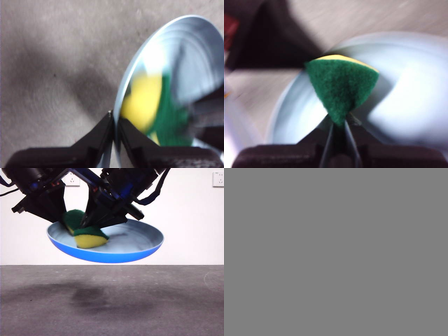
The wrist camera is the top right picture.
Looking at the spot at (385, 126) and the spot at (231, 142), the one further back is the spot at (231, 142).
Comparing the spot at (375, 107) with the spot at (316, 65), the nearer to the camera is the spot at (316, 65).
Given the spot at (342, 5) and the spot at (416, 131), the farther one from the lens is the spot at (342, 5).
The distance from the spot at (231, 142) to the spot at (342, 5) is 0.408 m.
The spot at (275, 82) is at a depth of 0.352 m.
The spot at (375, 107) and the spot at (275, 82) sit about 0.233 m from each other.
